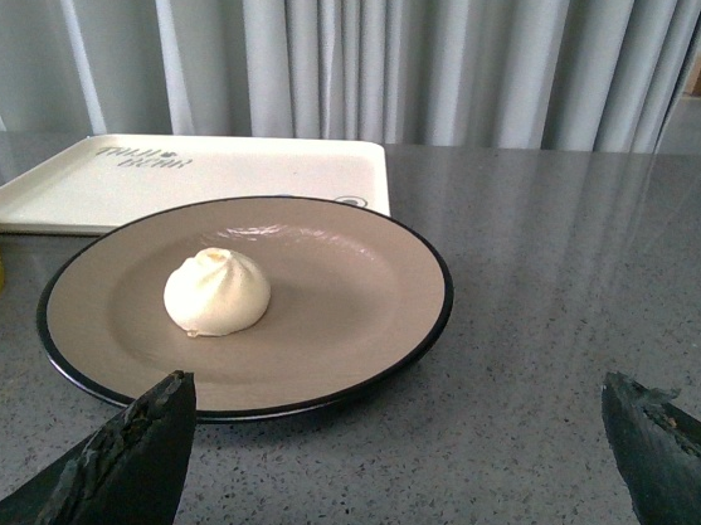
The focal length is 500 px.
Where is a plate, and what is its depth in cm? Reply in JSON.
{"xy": [363, 290], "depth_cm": 32.1}
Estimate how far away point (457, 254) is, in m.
0.423
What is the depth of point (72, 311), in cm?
26.0
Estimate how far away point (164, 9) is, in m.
0.610
